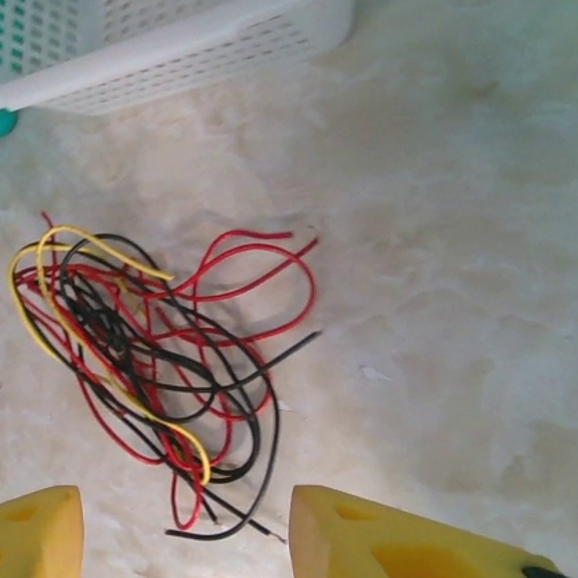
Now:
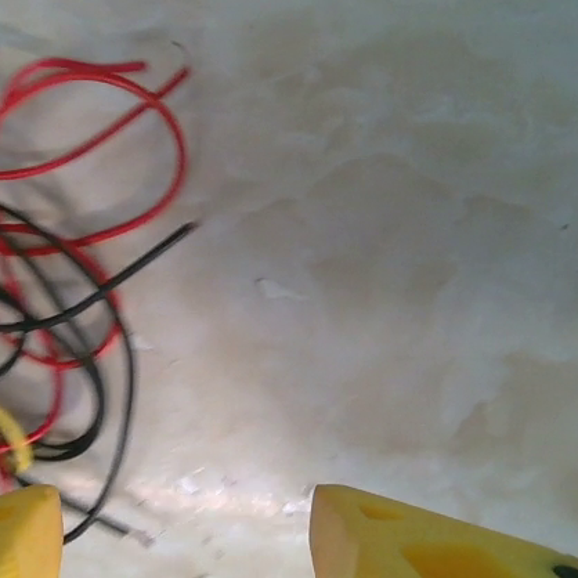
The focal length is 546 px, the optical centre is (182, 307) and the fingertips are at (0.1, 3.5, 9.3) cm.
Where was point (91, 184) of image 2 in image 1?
[256, 305]
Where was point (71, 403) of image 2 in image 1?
[236, 443]
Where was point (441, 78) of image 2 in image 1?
[478, 242]
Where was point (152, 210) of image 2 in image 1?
[294, 321]
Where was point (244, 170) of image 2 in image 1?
[352, 298]
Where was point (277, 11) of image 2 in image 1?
[372, 204]
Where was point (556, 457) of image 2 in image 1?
[576, 499]
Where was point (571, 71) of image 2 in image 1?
[564, 239]
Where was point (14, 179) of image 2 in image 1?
[210, 301]
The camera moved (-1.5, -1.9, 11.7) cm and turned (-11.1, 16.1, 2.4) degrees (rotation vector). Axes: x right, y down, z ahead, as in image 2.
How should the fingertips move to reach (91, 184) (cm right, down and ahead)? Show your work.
In image 1: (256, 305)
Lens distortion: small, but there's too little parallax to triangulate reliably
Depth ≈ 19.9 cm
Right of the camera = (x − centre x) × depth / focal length = (91 − 182) × 19.9 / 546 = -3.3 cm
Down from the camera = (y − centre y) × depth / focal length = (184 − 307) × 19.9 / 546 = -4.5 cm
Offset = (right, down, depth) − fingertips = (-3.3, -4.5, 19.9) − (0.1, 3.5, 9.3) = (-3.4, -8.0, 10.6) cm
Is that point where the fingertips would close? no
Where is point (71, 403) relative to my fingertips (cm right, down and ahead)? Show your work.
In image 1: (236, 443)
Lens distortion: small
Without the rotation = (236, 443) rotated by (11.1, -16.1, -2.4) degrees = (85, 336)
Disparity in y = 336 − 403 = -67 px
Pixels from centre = 336 − 307 = 29 px
Depth = (focal length × move down − pixels from centre × move ahead) / disparity = (546 × (-1.9) − 29 × 11.7) / (-67) = (-1037.4 − 339.3) / (-67) = -1376.7 / (-67) = 20.5 cm
Right of the camera = (x − centre x) × depth / focal length = (71 − 182) × 20.5 / 546 = -4.2 cm
Down from the camera = (y − centre y) × depth / focal length = (403 − 307) × 20.5 / 546 = 3.6 cm
Offset = (right, down, depth) − fingertips = (-4.2, 3.6, 20.5) − (0.1, 3.5, 9.3) = (-4.3, 0.1, 11.2) cm
Is that point where the fingertips would close? no
